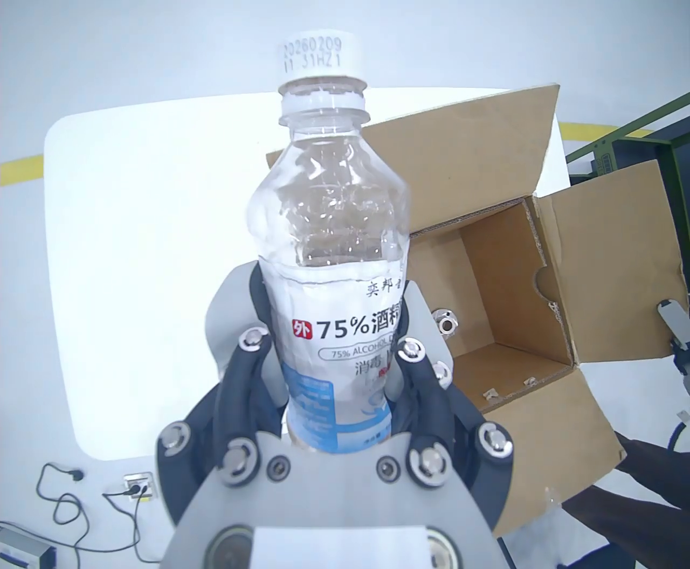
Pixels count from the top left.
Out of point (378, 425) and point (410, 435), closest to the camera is point (410, 435).
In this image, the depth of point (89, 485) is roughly 341 mm.
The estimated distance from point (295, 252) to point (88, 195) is 456 mm.
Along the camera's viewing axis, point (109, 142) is 364 mm out.
